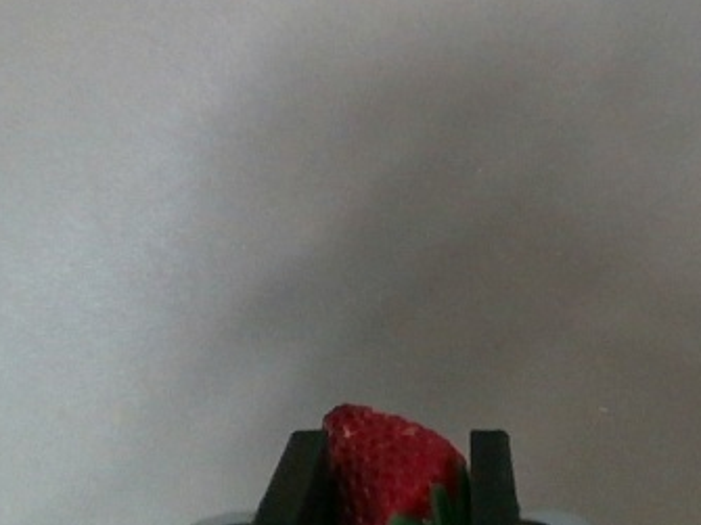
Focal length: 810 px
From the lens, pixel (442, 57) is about 10.8 in away.
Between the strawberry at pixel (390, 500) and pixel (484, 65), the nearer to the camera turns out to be the strawberry at pixel (390, 500).
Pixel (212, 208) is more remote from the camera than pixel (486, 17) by 2.1 in.
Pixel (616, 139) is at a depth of 10.8 in.
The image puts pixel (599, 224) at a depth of 11.4 in.
